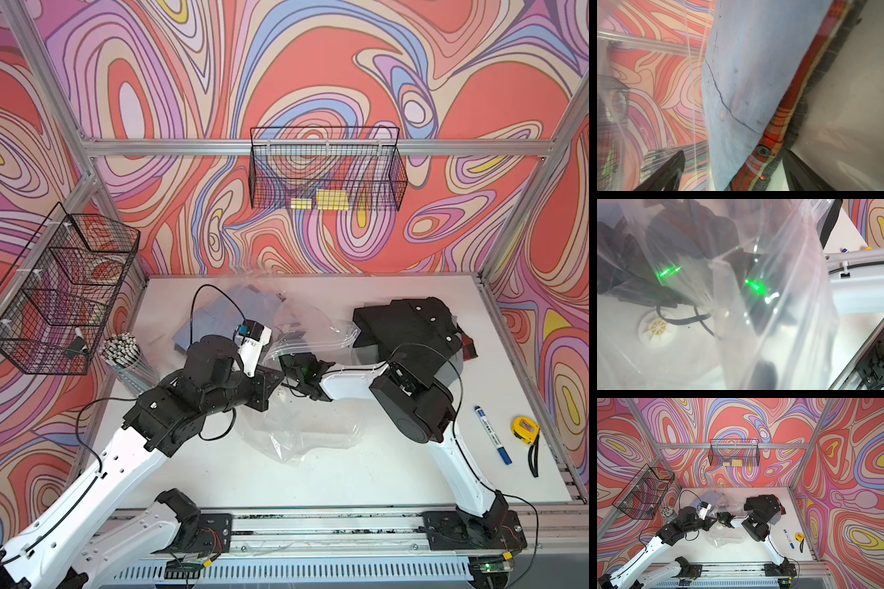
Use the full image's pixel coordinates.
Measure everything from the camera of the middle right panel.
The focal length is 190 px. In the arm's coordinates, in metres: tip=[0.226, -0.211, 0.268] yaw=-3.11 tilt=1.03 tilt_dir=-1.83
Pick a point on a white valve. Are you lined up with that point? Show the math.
White valve: pixel (657, 327)
Spot straight below the gripper: (693, 375)
Offset right in the picture ≈ -0.065 m
Offset up in the picture ≈ 0.063 m
Picture right, in the arm's axes = (cos(yaw), sin(yaw)) = (cos(-3.11), sin(-3.11)) = (-1.000, -0.032)
Picture up, in the arm's axes = (-sin(yaw), cos(yaw)) = (0.032, -1.000)
Move = offset right * picture right + offset up * picture up = -0.065 * (-1.000, -0.032) + 0.063 * (0.032, -1.000) = (0.067, -0.061) m
Target = tip + move = (0.226, -0.211) + (0.067, -0.061) = (0.293, -0.272) m
Distance to move = sqrt(0.067^2 + (-0.061)^2) = 0.091 m
Lined up (within 0.02 m)? 0.091 >= 0.02, so no
